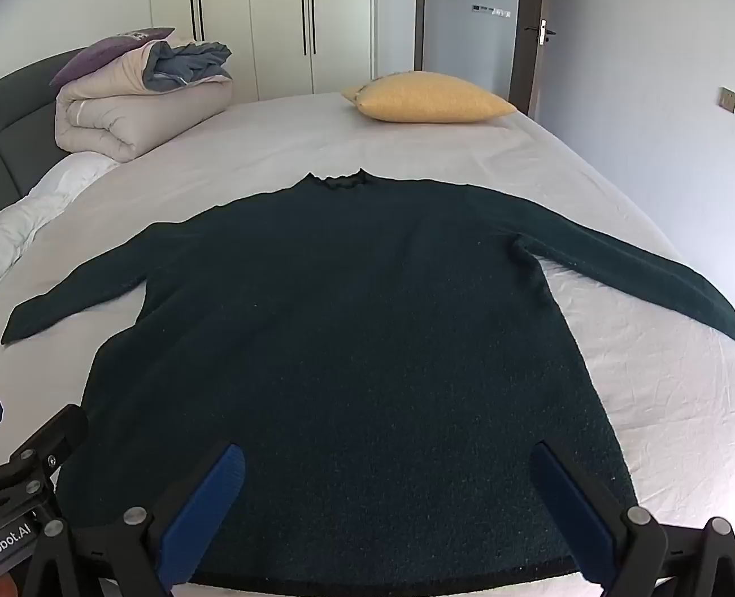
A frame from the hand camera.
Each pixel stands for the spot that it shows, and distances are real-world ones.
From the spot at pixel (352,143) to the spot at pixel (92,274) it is 580 mm.
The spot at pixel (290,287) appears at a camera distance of 318 mm.
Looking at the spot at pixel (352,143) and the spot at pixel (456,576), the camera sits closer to the spot at pixel (456,576).
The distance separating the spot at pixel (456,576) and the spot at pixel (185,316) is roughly 305 mm.
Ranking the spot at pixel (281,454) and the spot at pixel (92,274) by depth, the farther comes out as the spot at pixel (92,274).
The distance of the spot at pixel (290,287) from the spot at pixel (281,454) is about 166 mm.
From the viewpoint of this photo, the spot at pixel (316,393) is 223 mm away.
